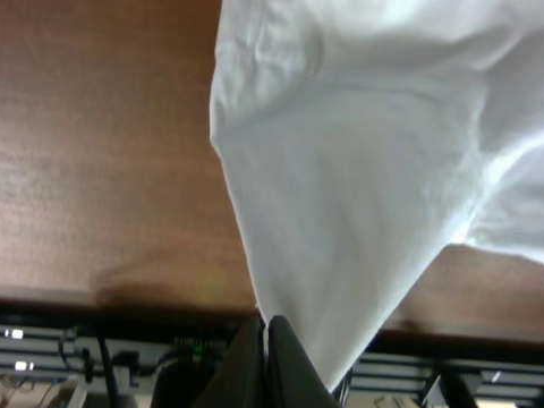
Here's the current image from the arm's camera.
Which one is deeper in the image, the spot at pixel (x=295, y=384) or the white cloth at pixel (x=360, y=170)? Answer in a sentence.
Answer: It's the white cloth at pixel (x=360, y=170).
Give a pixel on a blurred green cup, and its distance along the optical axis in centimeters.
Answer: I can't tell, because I don't see any blurred green cup.
